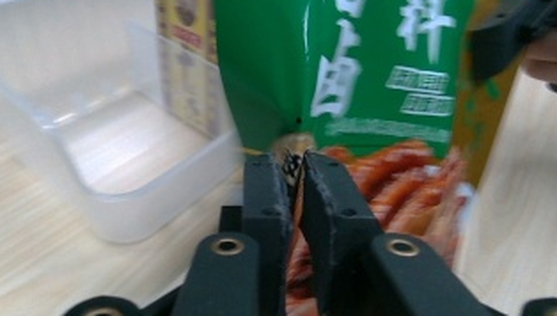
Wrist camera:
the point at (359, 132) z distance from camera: 14.4 cm
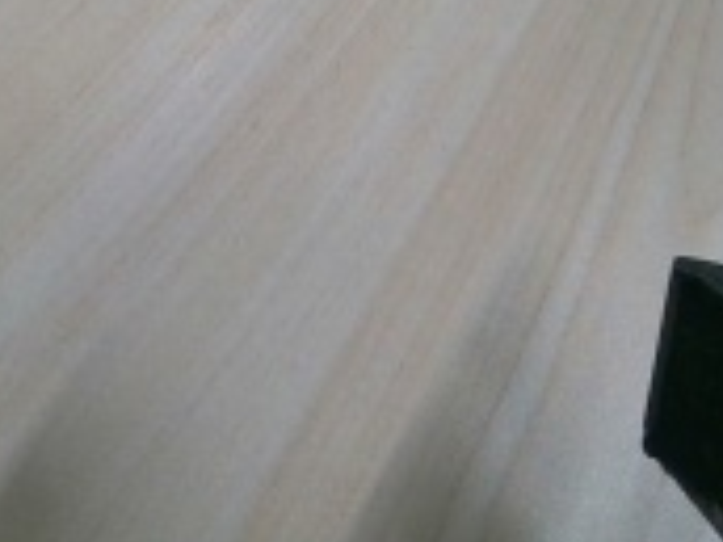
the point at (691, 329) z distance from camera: 9.2 cm
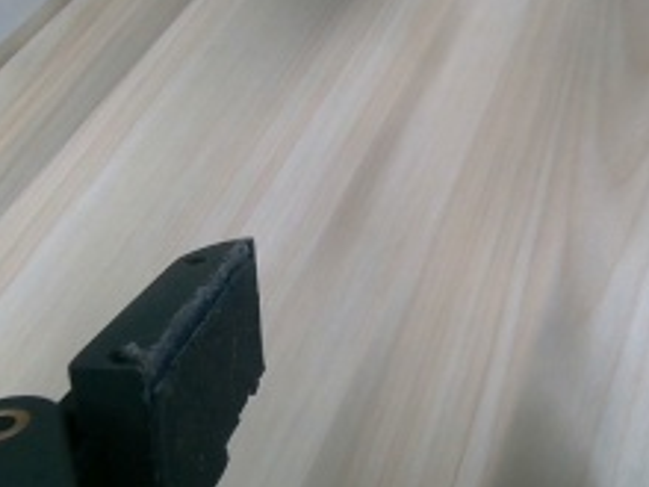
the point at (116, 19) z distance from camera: 19.0 cm
